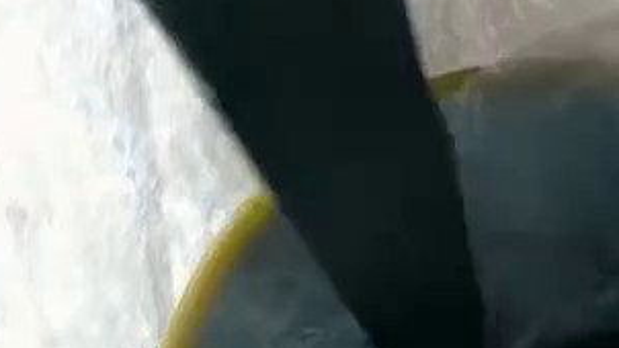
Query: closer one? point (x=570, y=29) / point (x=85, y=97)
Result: Point (x=570, y=29).
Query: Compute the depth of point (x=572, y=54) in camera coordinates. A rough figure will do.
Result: Looks like 0.17m.
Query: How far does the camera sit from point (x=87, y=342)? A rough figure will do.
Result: It's roughly 0.20m from the lens.
